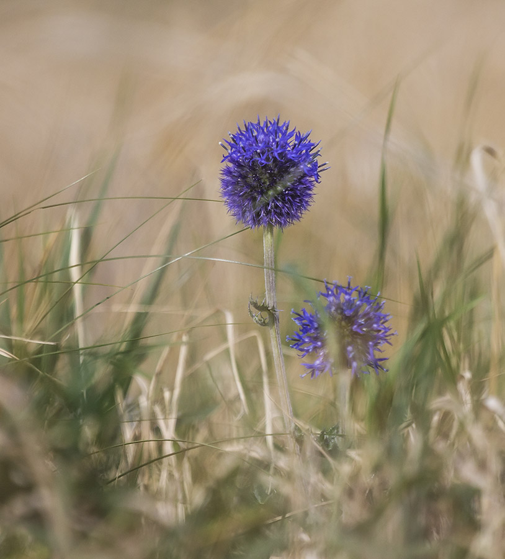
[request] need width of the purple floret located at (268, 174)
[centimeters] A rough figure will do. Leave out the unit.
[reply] 3
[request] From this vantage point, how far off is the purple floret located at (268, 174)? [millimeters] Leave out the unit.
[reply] 298
